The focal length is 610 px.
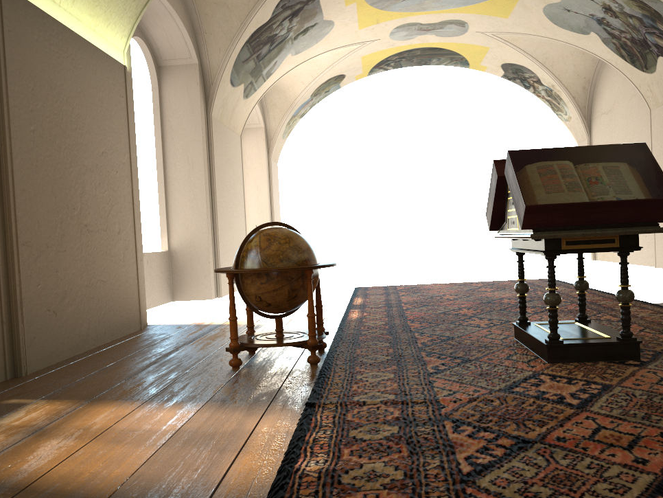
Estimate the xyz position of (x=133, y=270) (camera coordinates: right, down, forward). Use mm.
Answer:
(-2961, 319, 9103)

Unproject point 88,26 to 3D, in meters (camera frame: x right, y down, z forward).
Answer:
(-3.20, -2.93, 8.06)

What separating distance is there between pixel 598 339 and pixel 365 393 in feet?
7.58

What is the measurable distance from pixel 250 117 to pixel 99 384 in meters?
16.5

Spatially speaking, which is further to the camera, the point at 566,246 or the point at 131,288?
the point at 131,288

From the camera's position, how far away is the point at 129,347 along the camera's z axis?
24.9 feet

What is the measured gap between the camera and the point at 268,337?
249 inches

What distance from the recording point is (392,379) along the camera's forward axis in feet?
16.8

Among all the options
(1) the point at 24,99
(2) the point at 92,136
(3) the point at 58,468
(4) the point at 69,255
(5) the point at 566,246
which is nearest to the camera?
(3) the point at 58,468

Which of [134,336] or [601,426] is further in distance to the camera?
[134,336]

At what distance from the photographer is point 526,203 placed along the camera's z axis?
16.9ft

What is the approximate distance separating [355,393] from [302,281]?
5.37 ft

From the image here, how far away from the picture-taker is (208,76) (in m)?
13.7

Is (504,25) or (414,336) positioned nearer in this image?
(414,336)

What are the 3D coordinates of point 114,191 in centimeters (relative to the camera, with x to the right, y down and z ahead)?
(-306, -81, 858)

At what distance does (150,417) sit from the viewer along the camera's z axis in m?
4.44

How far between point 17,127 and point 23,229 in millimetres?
1052

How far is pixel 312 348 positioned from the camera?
232 inches

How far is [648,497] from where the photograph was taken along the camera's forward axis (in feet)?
8.74

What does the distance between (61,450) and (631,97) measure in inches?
714

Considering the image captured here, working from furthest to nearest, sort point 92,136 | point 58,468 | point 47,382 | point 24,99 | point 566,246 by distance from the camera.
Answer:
point 92,136 → point 24,99 → point 47,382 → point 566,246 → point 58,468

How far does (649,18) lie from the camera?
13.8 meters

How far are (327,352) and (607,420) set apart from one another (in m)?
3.38
